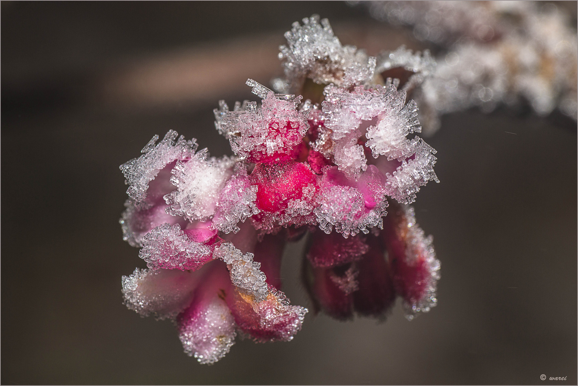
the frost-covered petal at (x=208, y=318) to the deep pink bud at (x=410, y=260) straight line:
1.8 cm
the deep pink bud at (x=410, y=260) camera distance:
4.6 cm
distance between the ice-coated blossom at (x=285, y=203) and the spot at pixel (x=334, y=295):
1.0 cm
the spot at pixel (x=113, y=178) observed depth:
5.5 cm
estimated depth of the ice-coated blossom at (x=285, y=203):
3.9 cm
